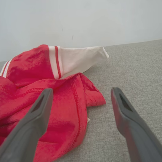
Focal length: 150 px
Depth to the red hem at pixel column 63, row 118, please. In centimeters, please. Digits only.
16.9

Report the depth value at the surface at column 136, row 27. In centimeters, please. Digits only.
55.0

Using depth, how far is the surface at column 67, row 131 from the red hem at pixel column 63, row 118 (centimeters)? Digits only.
1.6

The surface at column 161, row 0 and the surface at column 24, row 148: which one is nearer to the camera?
surface at column 24, row 148

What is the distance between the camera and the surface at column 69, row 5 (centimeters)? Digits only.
54.2

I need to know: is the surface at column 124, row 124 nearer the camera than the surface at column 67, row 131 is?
Yes

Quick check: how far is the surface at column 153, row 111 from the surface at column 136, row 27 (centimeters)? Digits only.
45.3

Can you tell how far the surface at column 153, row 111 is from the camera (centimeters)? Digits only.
18.6

